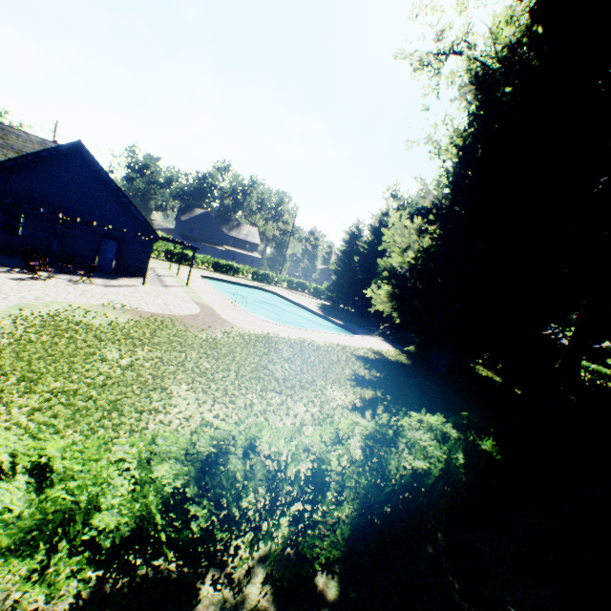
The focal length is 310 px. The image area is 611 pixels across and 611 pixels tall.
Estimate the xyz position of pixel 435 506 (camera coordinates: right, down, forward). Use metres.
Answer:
(2.15, 3.31, 5.03)

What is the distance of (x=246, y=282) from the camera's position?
4297 cm

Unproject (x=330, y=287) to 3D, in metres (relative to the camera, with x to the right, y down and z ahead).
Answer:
(3.50, -2.44, 42.25)

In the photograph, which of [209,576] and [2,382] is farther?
[2,382]

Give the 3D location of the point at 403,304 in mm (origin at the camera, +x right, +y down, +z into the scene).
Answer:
(5570, -82, 17391)

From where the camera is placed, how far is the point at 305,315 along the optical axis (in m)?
32.8

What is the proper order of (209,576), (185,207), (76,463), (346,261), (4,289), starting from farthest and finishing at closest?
(185,207) > (346,261) > (4,289) > (209,576) > (76,463)

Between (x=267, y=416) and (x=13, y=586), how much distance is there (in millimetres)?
5148

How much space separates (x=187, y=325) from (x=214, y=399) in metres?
7.07

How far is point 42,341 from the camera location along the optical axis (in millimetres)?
8516

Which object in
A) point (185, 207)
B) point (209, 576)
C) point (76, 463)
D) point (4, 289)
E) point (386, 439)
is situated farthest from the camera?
point (185, 207)

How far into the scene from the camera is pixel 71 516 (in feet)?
7.91

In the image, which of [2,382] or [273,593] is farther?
[2,382]

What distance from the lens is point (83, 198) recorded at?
20.0 meters

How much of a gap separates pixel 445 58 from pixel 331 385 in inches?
567

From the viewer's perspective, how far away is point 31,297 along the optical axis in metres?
12.0

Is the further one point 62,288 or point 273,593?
point 62,288

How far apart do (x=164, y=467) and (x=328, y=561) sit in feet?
8.09

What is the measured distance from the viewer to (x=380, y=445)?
5.01 meters

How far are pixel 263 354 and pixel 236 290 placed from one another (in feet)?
88.2

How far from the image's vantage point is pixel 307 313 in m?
32.5

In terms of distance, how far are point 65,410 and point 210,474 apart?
4.62 metres

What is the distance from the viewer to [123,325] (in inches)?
464
